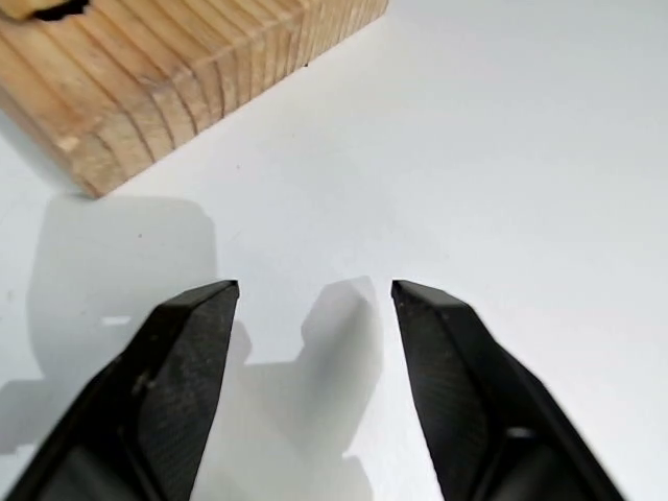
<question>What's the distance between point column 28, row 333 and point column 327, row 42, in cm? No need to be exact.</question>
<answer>Around 17 centimetres.</answer>
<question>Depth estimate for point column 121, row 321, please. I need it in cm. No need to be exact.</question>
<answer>Around 10 centimetres.</answer>
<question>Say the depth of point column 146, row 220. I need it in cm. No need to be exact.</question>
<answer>Around 11 centimetres.</answer>
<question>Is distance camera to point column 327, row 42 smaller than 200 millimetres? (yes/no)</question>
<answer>Yes.</answer>
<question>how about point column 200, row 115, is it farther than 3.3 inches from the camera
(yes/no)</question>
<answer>Yes.</answer>
